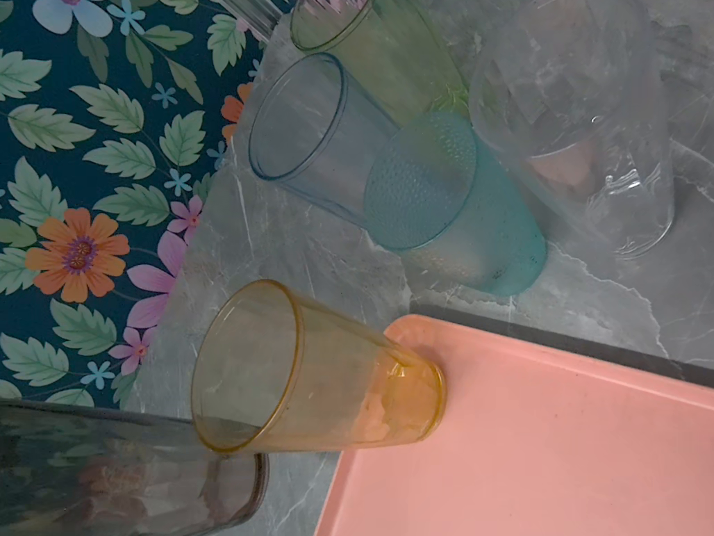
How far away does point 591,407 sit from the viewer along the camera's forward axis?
0.837 feet

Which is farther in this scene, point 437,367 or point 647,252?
point 437,367

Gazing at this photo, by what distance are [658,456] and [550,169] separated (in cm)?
16.4

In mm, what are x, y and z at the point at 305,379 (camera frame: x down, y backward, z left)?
(50, -240, 21)

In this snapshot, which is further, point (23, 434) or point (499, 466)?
point (499, 466)

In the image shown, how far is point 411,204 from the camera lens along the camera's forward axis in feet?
0.846

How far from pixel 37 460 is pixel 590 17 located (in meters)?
0.308

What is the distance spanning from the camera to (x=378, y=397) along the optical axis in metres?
0.281

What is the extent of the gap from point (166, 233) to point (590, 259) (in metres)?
0.612

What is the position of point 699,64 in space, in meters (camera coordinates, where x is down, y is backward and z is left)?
(-0.134, -0.277, -0.231)

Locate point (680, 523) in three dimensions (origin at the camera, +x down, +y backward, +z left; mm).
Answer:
(126, -202, -166)

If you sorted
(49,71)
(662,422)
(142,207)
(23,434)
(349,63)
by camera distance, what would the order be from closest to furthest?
(662,422)
(23,434)
(349,63)
(49,71)
(142,207)

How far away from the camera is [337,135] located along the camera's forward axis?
0.948ft

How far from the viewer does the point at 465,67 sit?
44.2 cm

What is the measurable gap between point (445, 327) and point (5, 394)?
554 mm

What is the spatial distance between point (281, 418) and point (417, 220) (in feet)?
0.370

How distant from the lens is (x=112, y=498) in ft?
0.875

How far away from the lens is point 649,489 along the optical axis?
0.218 metres

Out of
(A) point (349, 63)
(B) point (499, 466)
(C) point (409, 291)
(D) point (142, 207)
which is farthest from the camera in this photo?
(D) point (142, 207)

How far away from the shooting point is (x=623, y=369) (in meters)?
0.241

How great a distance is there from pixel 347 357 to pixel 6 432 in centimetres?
14.4

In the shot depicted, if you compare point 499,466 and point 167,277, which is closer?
point 499,466

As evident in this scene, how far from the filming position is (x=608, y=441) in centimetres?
24.1
